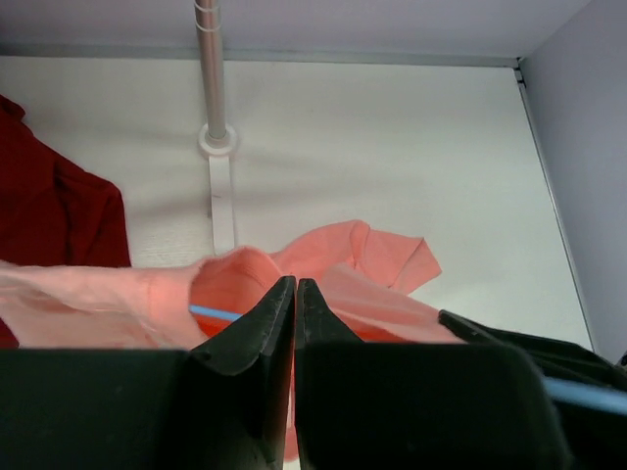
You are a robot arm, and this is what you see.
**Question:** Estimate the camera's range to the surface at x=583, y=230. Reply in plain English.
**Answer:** 71.3 cm or so.

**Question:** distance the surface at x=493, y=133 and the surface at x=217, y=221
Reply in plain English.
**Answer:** About 54.1 cm apart.

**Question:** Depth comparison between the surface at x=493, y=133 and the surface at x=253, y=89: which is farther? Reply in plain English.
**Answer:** Farther: the surface at x=493, y=133

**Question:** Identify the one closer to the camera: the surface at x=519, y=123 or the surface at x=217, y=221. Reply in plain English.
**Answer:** The surface at x=217, y=221 is nearer.

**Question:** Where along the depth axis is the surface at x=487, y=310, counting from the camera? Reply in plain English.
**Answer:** About 63.4 cm from the camera.

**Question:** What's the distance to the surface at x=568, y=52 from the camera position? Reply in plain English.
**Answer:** Its depth is about 70.9 cm.

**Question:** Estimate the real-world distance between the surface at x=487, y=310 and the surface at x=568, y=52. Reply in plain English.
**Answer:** roughly 51.2 cm

